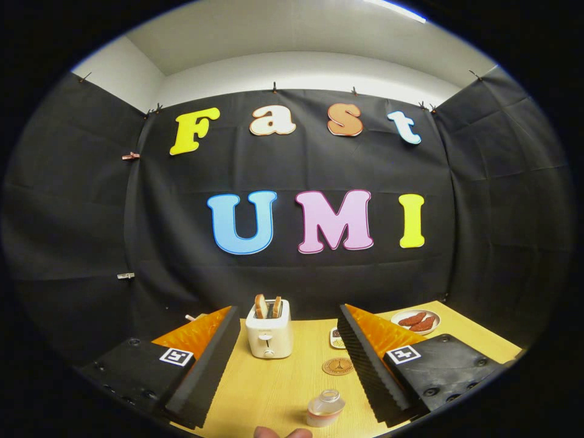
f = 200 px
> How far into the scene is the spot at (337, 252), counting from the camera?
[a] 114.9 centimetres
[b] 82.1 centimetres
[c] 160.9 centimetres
b
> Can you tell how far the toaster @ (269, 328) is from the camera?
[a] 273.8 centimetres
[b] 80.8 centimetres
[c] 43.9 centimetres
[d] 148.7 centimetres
c
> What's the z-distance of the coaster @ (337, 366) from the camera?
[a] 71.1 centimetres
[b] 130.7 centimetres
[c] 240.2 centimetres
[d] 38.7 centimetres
d
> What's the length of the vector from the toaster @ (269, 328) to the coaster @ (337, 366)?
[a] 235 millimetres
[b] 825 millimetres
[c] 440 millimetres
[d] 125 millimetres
a
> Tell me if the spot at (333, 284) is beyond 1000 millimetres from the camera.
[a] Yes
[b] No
b
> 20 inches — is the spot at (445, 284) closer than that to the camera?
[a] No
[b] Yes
a
